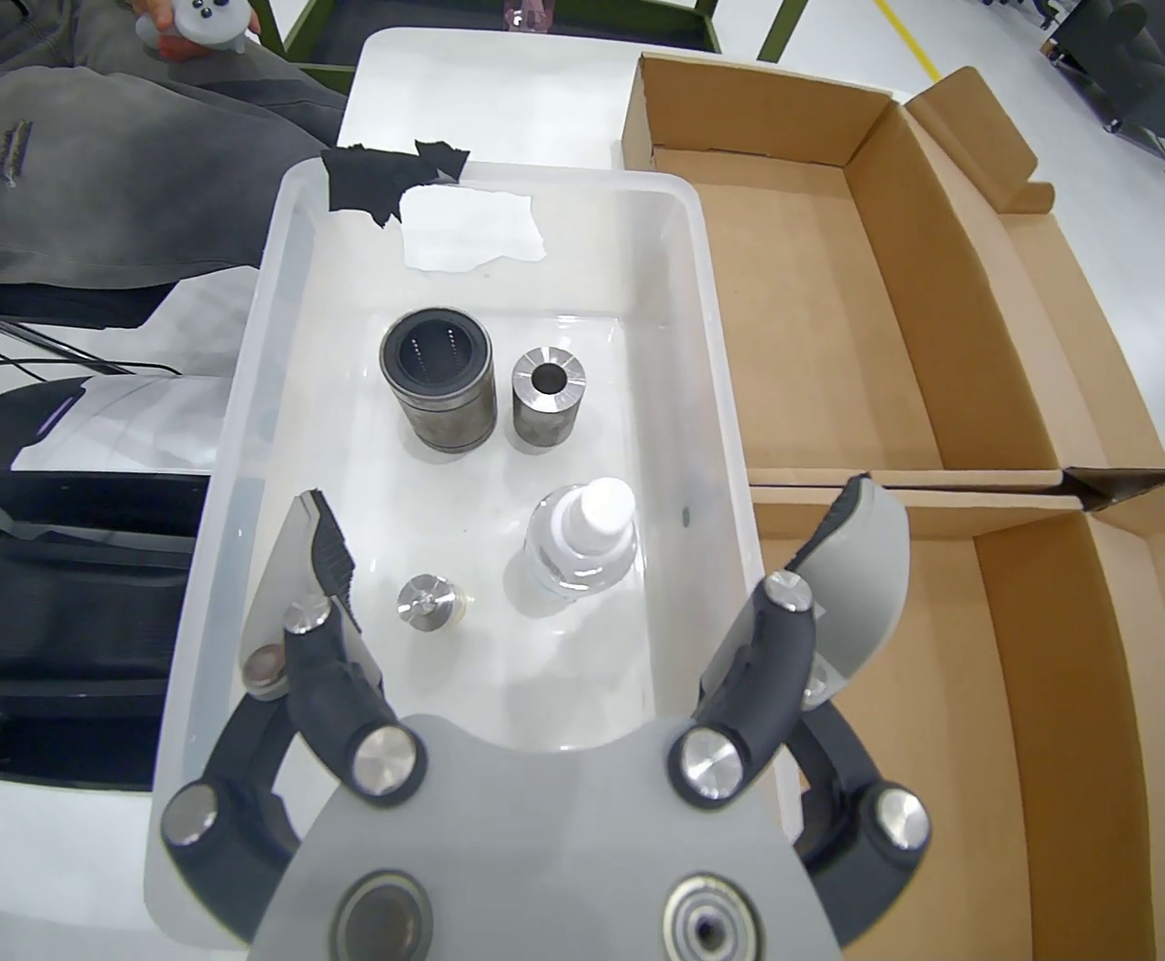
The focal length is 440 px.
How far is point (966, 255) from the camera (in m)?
0.272
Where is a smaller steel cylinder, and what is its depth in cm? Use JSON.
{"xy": [546, 400], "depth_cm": 22.2}
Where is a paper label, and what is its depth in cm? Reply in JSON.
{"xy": [469, 227], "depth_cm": 23.2}
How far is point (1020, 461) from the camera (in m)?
0.238
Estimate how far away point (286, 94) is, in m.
0.401
